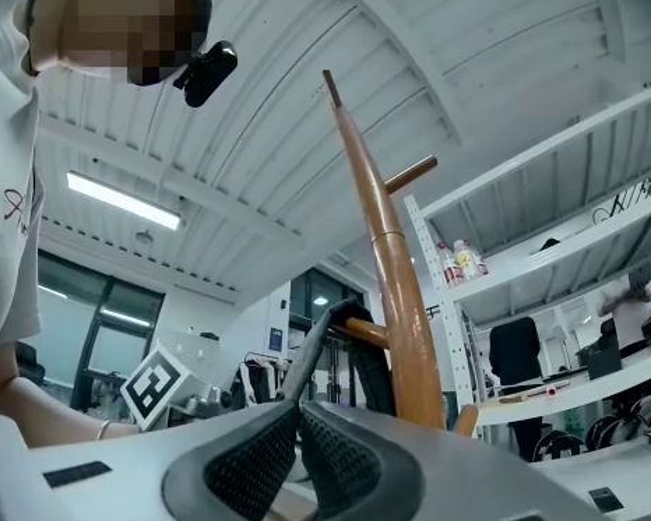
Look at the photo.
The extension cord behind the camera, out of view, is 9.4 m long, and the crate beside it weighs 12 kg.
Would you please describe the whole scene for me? A tall, glossy brown wooden pole with pegs rises in front of dark gripper fingers in an indoor space with a white, ridged ceiling. A person in a light top is on the left, near a black-and-white patterned marker and some hanging clothes. White shelves holding bottles and other items stand on the right.
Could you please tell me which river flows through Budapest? The Danube flows through Budapest.
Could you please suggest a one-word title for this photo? Workspace
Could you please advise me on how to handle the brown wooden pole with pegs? Grip it firmly by its thick main shaft and keep it steady, rather than pulling on the pegs.
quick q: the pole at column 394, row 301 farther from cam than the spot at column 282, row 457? Yes
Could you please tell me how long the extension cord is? 9.4 m
